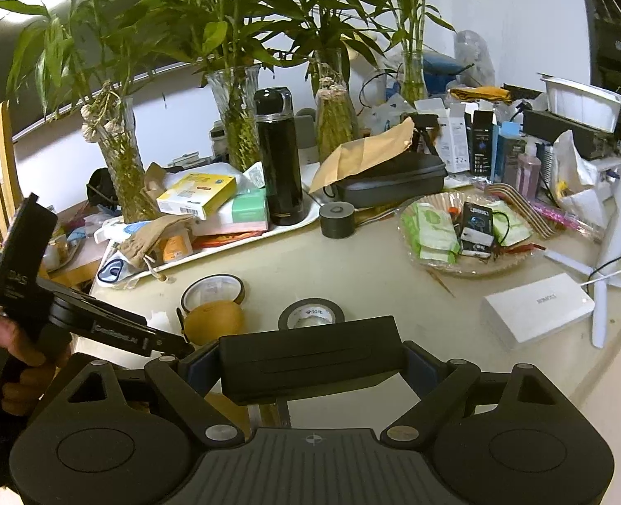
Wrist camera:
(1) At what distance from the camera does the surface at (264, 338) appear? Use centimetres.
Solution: About 12.3 centimetres.
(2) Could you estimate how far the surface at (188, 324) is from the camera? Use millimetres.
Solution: That's 314 millimetres.
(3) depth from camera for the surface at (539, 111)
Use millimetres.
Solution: 551 millimetres from the camera.
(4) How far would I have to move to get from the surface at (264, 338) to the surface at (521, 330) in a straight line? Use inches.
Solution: 11.2 inches or so.
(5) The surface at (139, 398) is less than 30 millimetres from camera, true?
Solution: no
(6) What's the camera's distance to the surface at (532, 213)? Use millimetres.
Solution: 430 millimetres.
